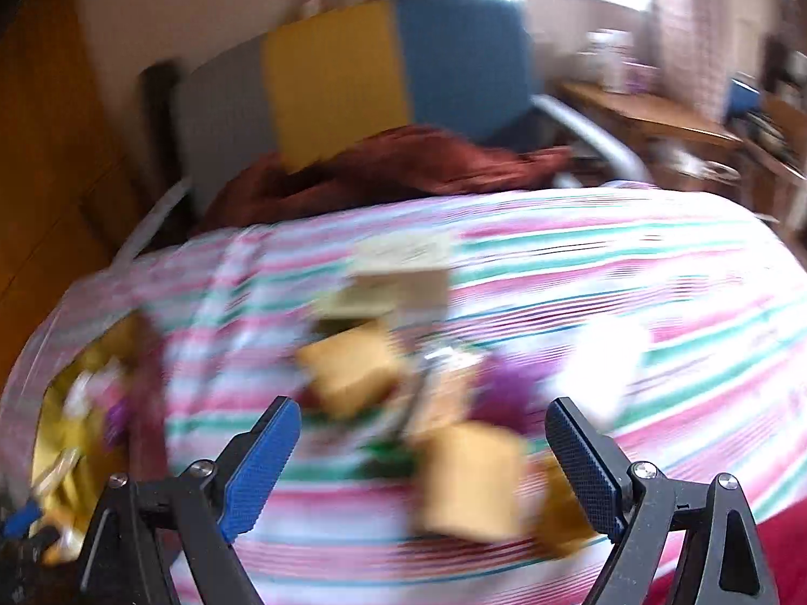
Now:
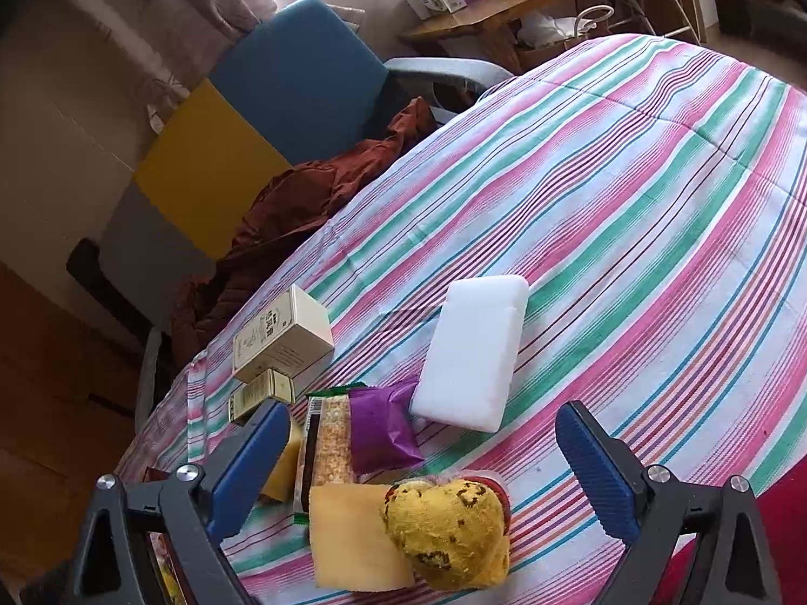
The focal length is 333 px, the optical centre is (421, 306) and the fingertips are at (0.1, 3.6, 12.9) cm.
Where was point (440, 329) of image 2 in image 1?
[583, 343]
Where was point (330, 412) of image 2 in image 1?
[460, 362]
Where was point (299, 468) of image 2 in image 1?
[398, 398]
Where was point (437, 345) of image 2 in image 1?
[580, 355]
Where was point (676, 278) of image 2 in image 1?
[725, 391]
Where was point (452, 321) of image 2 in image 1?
[594, 342]
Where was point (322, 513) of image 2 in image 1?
[466, 456]
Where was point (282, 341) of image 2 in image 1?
[421, 274]
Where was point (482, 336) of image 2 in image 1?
[617, 363]
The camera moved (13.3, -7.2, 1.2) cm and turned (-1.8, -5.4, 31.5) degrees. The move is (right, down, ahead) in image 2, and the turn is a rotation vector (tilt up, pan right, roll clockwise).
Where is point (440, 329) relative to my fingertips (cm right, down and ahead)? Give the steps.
Same point in image 1: (583, 343)
Lens distortion: too large to triangulate
Depth by eye: about 21.8 cm
Right of the camera = (x - centre x) * depth / focal length = (440 - 421) * 21.8 / 333 = 1.2 cm
Down from the camera = (y - centre y) * depth / focal length = (329 - 306) * 21.8 / 333 = 1.5 cm
Offset = (right, down, depth) - fingertips = (1.2, 1.5, 21.8) - (0.1, 3.6, 12.9) = (1.1, -2.1, 8.9) cm
Would closing now pinch that exact spot? no
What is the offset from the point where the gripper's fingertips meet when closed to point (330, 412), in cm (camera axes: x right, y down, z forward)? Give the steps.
Same point in image 1: (460, 362)
Lens distortion: small
With the camera's turn undone = (460, 362) rotated by (1.8, 5.4, -31.5) degrees = (512, 315)
Disparity in x = 512 - 330 = 182 px
Pixels from centre = 512 - 421 = 91 px
Depth = (focal length * move right - pixels from centre * move ahead) / disparity = (333 * 13.3 - 91 * 1.2) / 182 = (4428.9 - 109.2) / 182 = 4319.7 / 182 = 23.7 cm
Right of the camera: about -6.9 cm
Down from the camera: about 8.1 cm
Offset = (right, down, depth) - fingertips = (-6.9, 8.1, 23.7) - (0.1, 3.6, 12.9) = (-7.0, 4.5, 10.8) cm
Would closing now pinch that exact spot? no
